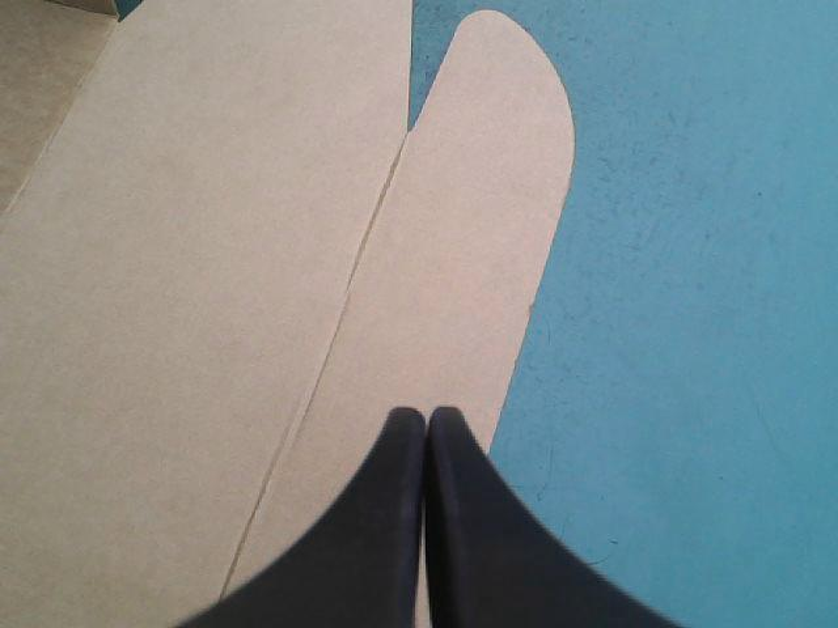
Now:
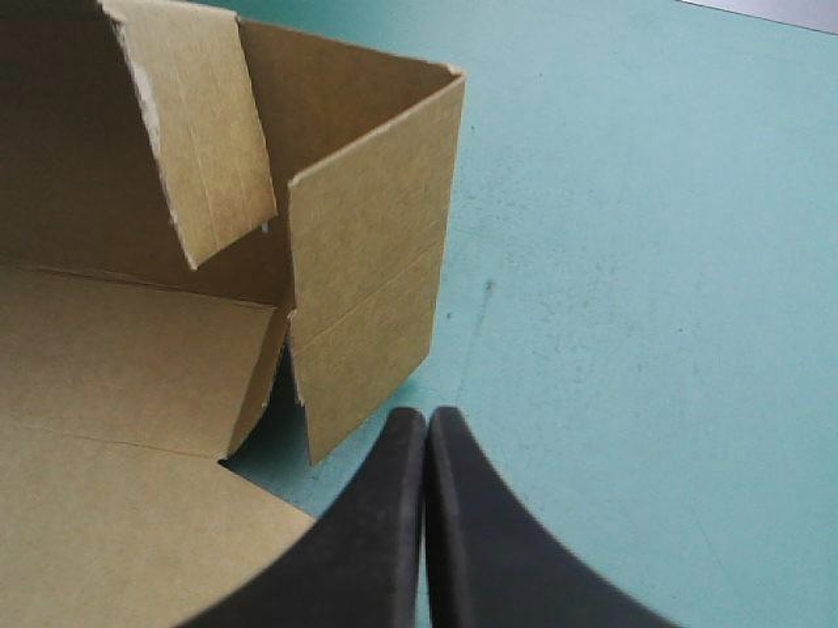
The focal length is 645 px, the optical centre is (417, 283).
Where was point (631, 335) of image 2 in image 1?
[702, 198]
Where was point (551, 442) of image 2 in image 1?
[601, 314]
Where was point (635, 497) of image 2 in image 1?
[689, 375]
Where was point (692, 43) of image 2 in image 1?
out of view
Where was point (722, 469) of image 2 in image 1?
[789, 348]
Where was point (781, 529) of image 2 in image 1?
out of view
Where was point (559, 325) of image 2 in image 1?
[620, 184]
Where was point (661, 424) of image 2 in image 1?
[726, 298]
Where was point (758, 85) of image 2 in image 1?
out of view
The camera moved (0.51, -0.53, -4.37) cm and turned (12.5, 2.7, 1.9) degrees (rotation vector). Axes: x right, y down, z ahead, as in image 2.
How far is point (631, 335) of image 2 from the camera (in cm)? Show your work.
Match in image 1: (702, 198)
Lens distortion: small
With the camera's turn undone = (702, 198) rotated by (-12.5, -2.7, -1.9) degrees = (664, 331)
Shift in x = 664 − 631 = 33 px
Pixels from centre = 664 − 417 = 247 px
Depth = (focal length × move right − pixels from centre × move ahead) / shift = (645 × 0.51 − 247 × (-4.37)) / 33 = (328.95 − (-1079.39)) / 33 = 1408.34 / 33 = 42.7 cm
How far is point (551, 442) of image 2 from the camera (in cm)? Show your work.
Match in image 1: (601, 314)
Lens distortion: small
With the camera's turn undone = (601, 314) rotated by (-12.5, -2.7, -1.9) degrees = (577, 452)
Shift in x = 577 − 551 = 26 px
Pixels from centre = 577 − 417 = 160 px
Depth = (focal length × move right − pixels from centre × move ahead) / shift = (645 × 0.51 − 160 × (-4.37)) / 26 = (328.95 − (-699.2)) / 26 = 1028.15 / 26 = 39.5 cm
